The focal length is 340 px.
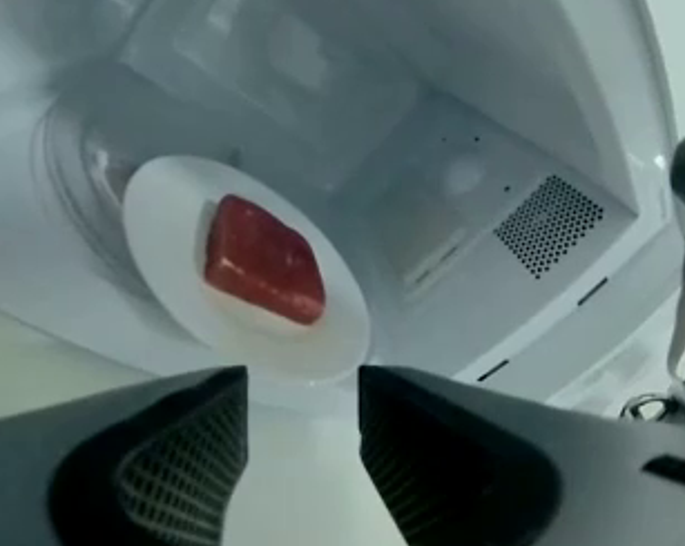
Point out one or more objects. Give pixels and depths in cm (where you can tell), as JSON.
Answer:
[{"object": "white plate", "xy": [170, 223]}, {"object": "red food", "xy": [264, 261], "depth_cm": 15.1}]

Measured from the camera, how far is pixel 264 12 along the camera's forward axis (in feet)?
0.773

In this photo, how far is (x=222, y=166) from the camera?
196 millimetres

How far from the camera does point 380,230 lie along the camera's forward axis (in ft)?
0.964

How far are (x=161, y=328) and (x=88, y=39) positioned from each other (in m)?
0.224

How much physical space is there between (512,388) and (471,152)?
171mm

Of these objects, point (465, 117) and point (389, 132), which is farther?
point (389, 132)

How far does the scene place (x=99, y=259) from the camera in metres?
0.114

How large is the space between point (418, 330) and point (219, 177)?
6.41 inches

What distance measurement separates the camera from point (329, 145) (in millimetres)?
342

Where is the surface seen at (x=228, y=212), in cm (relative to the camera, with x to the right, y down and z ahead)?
(-5.5, -2.8, 15.5)

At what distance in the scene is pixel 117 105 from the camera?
181 mm

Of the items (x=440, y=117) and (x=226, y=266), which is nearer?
(x=226, y=266)

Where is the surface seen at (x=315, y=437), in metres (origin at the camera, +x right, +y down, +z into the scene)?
(-0.015, 0.101, 0.200)

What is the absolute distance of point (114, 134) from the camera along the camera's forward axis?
0.160 meters

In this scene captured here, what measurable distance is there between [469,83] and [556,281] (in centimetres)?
15.7

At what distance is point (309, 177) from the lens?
14.02 inches

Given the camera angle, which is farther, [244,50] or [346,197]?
[346,197]
